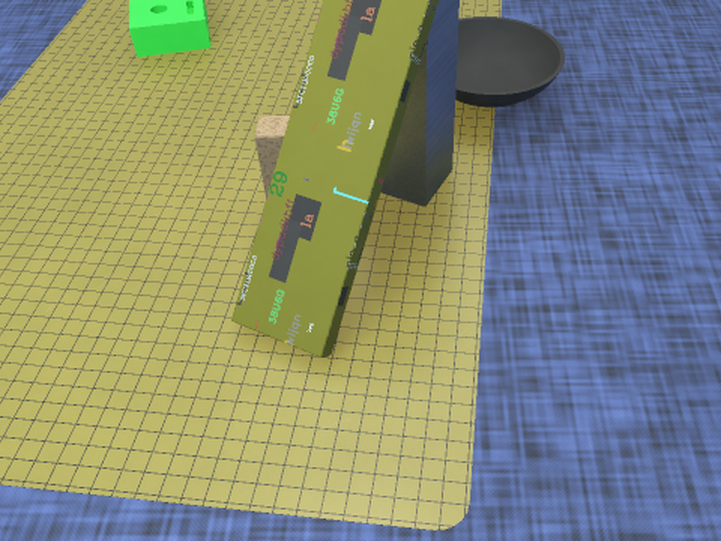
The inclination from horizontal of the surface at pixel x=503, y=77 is 0 degrees.
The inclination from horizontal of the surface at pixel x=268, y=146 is 90 degrees.
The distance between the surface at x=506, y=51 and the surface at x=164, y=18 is 252 mm.
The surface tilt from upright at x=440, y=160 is 0 degrees.
